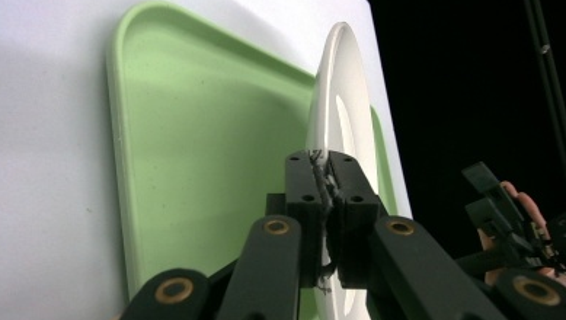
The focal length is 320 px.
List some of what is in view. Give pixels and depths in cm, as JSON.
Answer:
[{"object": "tray", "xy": [202, 156], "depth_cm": 17.0}, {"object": "plate", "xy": [344, 118], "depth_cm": 24.1}]

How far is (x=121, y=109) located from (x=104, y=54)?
29 mm

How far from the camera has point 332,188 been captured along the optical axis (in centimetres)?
9.5

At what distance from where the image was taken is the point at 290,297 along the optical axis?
5.1 centimetres

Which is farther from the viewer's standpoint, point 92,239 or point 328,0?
point 328,0

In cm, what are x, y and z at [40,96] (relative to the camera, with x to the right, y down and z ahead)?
(-8.2, -2.1, 10.8)

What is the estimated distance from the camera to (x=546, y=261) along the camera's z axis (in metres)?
0.317

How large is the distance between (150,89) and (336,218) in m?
0.108

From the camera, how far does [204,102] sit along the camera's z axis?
17.6cm

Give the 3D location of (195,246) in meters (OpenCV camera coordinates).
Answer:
(-0.043, 0.042, 0.156)

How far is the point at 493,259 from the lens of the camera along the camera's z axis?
0.319 metres

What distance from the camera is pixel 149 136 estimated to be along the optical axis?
0.142 meters

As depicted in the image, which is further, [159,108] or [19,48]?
[159,108]

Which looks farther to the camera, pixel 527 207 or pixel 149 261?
pixel 527 207

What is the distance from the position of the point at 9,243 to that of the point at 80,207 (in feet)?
0.071

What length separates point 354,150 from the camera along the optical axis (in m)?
0.253

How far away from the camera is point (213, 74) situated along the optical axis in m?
0.184

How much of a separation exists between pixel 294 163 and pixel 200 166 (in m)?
0.073
